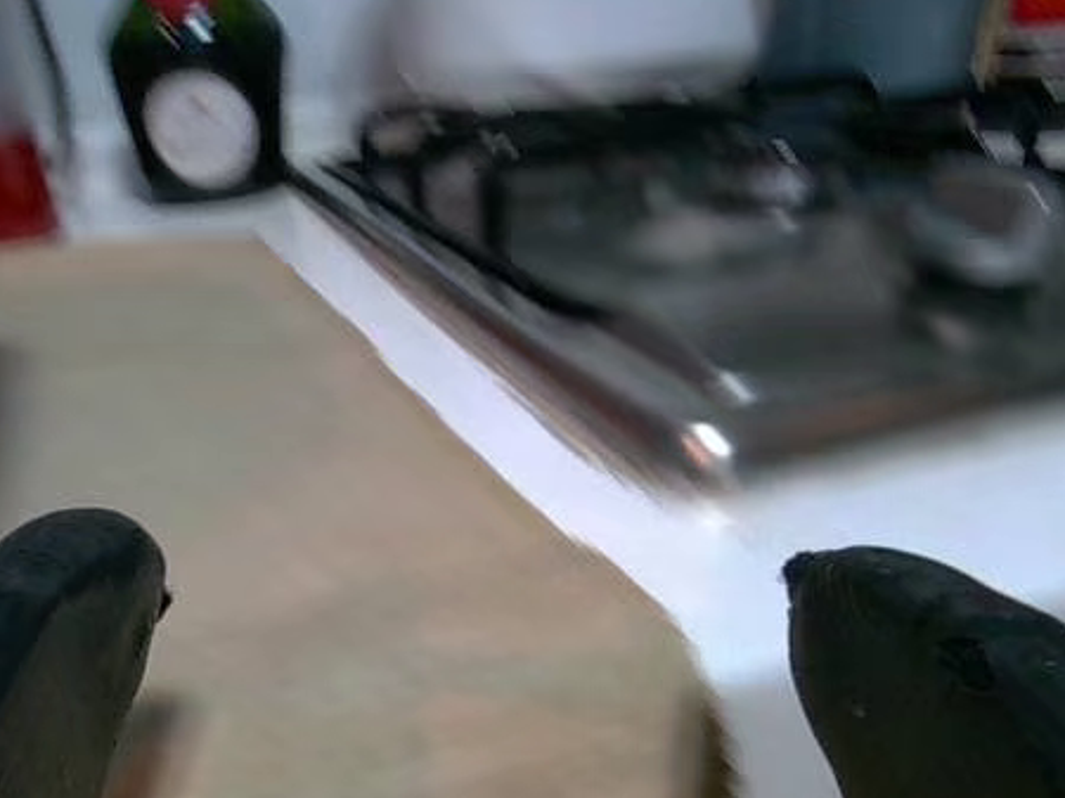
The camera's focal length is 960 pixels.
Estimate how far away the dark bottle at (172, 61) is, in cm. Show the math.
Actual span ≈ 8.9 cm
Endpoints: (110, 61), (282, 61)
Apparent span = 282 - 110 = 172 px
Distance from the camera = focal length * actual span / apparent span = 960 * 8.9 / 172 = 49.7 cm
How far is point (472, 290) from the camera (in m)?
0.29
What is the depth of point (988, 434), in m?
0.19
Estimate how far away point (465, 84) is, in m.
0.45
